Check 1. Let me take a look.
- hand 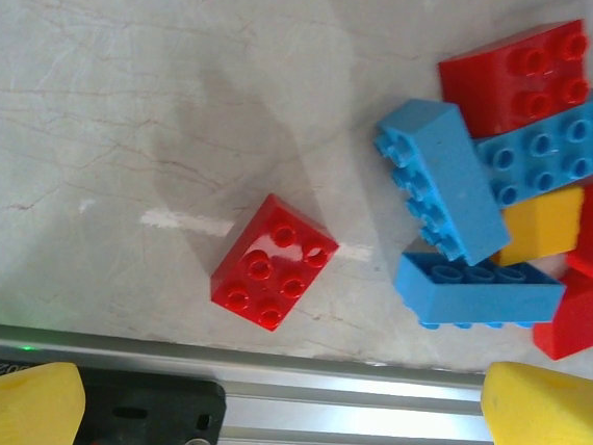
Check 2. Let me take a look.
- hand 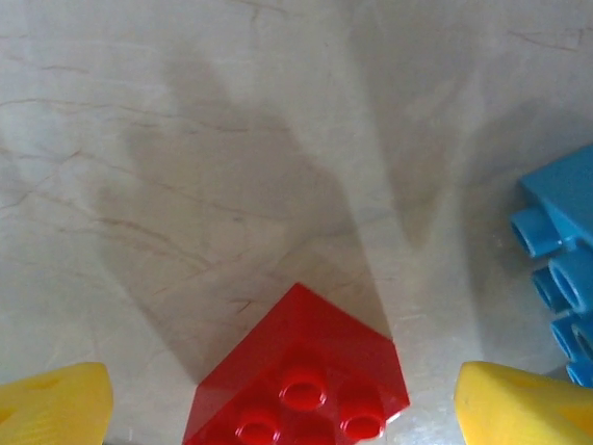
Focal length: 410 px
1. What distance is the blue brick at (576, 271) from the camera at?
About 6.4cm
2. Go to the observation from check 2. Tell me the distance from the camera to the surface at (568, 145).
About 8.1cm
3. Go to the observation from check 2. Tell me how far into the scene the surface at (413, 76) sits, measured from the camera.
About 7.5cm
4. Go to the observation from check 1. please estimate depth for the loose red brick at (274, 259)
About 16.1cm
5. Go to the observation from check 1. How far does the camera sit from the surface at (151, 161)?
About 15.8cm
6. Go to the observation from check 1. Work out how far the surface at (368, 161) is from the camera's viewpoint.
About 17.6cm
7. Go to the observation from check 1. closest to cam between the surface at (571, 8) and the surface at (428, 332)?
The surface at (571, 8)
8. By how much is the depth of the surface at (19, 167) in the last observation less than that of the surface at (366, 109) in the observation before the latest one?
8.4cm
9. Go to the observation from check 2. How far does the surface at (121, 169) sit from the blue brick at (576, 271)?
About 8.4cm
